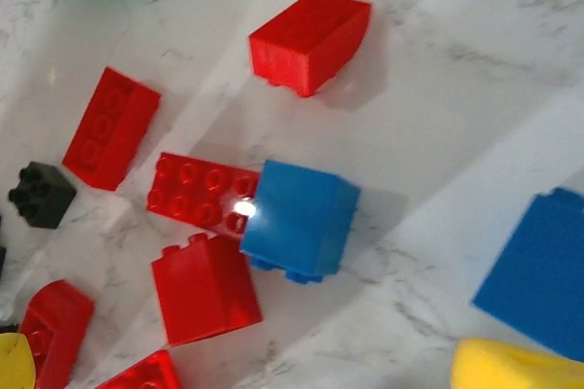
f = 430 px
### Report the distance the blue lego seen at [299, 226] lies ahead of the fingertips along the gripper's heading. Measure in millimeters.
Approximately 70 millimeters.

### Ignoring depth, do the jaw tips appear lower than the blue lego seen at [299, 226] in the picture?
Yes.

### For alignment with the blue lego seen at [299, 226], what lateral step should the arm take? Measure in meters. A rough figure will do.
Maybe 0.02 meters right.

